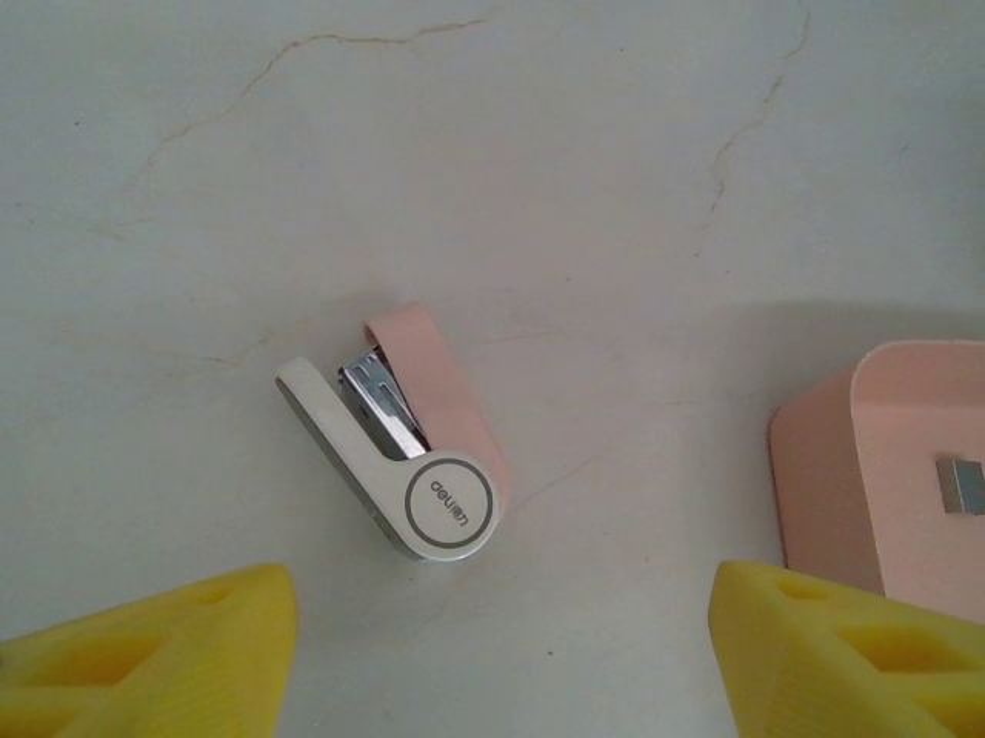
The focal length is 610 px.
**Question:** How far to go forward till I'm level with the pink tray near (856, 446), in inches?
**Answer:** Looks like 2.4 inches.

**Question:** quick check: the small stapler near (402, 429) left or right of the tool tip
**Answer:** Going by the photo, left.

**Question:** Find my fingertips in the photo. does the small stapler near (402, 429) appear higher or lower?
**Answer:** The small stapler near (402, 429) is higher in the photo.

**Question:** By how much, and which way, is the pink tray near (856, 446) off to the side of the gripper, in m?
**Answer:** 0.090 meters right or so.

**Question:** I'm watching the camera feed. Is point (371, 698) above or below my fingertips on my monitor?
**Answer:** In the shot, point (371, 698) is below the fingertips.

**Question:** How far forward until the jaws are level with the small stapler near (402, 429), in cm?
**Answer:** That'd be 5.9 centimeters.

